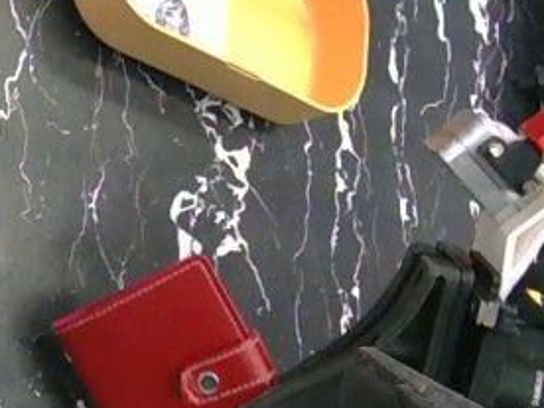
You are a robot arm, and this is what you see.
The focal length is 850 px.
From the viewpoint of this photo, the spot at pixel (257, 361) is 37.9 centimetres away.
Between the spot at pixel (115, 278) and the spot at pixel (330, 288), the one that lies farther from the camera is the spot at pixel (330, 288).
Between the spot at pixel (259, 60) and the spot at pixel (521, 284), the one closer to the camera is the spot at pixel (521, 284).
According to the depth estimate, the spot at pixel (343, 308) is 55.3 centimetres from the camera.
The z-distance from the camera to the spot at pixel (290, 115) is 50.7 centimetres.
